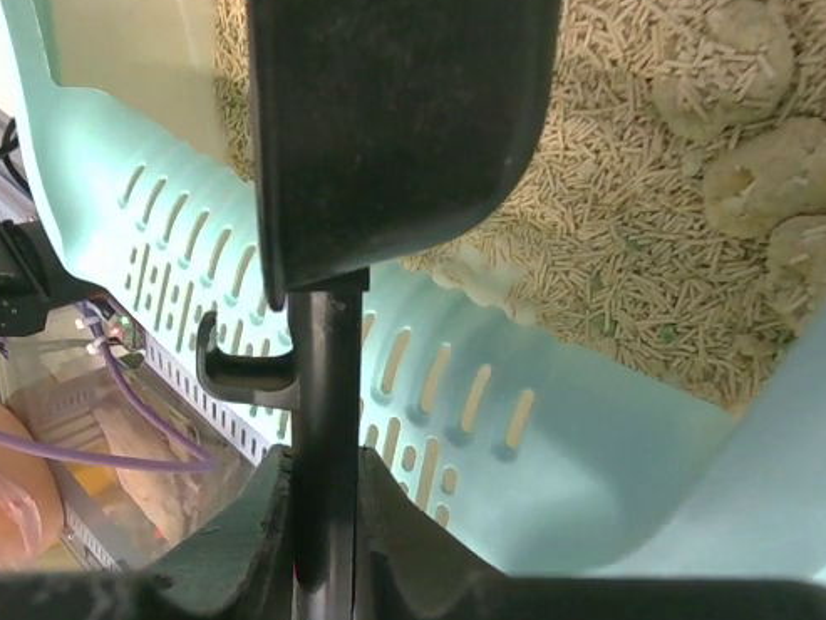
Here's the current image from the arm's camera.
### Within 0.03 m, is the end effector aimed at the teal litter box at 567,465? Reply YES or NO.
NO

